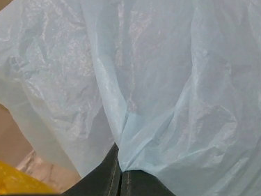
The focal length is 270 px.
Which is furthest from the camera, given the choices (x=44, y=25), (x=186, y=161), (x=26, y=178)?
(x=26, y=178)

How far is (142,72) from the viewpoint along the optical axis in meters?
0.12

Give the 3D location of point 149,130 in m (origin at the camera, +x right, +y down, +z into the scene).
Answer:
(0.008, 0.013, 0.110)

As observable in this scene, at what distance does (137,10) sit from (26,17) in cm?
6.6

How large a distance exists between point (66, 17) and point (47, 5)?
16 millimetres

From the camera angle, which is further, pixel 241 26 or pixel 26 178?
pixel 26 178

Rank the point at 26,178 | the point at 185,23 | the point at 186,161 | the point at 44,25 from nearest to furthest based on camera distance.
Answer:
the point at 186,161, the point at 185,23, the point at 44,25, the point at 26,178

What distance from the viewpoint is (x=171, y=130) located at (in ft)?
0.37

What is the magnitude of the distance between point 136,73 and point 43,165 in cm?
61.7

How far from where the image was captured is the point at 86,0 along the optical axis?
14.1cm

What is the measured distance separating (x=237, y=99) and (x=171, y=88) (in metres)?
0.03

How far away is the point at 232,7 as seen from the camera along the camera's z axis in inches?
5.51

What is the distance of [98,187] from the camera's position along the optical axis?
0.278ft

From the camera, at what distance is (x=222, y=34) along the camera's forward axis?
129 millimetres

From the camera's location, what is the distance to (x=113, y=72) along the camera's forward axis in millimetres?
119

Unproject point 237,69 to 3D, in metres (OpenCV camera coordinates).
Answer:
(0.050, -0.013, 0.127)

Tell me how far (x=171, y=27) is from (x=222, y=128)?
2.06 inches

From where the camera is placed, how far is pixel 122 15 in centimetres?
13.7

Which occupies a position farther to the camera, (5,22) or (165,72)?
(5,22)

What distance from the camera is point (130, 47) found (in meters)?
0.13

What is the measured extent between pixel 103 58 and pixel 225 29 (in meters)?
0.06

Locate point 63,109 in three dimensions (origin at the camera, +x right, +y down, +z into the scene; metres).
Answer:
(-0.034, 0.006, 0.140)

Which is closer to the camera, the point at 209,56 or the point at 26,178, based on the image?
the point at 209,56
